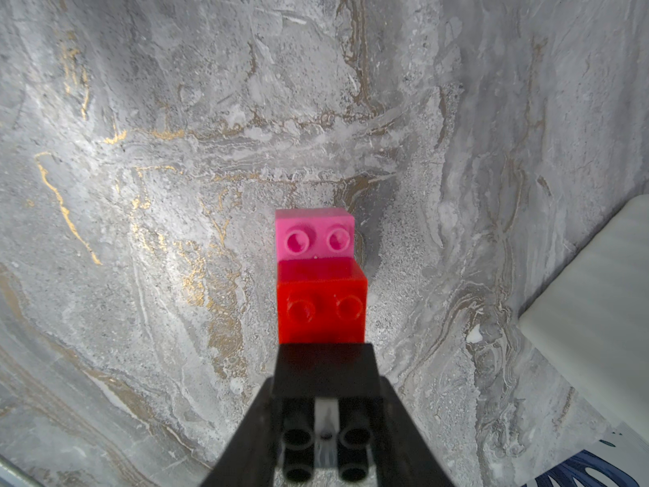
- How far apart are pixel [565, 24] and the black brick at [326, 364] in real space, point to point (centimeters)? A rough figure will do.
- Straight line: 28 cm.
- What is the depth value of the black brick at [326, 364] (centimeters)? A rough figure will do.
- Maybe 9 cm.
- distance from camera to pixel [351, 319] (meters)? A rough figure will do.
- Approximately 0.09 m.
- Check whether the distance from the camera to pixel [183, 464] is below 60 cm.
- Yep.
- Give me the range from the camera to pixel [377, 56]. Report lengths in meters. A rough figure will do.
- It's about 0.18 m away.
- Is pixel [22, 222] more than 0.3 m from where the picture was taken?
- Nope.
